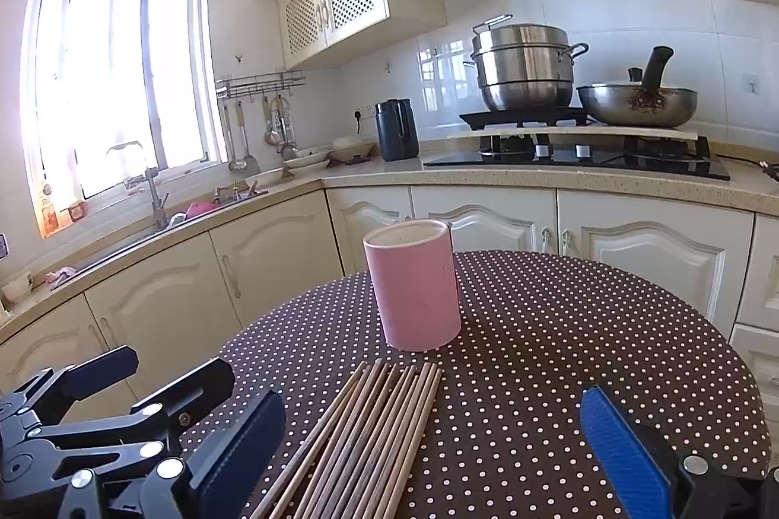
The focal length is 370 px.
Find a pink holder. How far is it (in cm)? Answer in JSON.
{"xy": [415, 283], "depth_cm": 32.8}
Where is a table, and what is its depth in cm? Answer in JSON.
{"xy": [551, 396], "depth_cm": 27.4}
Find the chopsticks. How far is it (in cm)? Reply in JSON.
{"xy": [352, 485], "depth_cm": 21.8}
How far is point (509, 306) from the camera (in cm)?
41.1
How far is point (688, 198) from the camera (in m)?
0.519
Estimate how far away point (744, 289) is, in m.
0.504
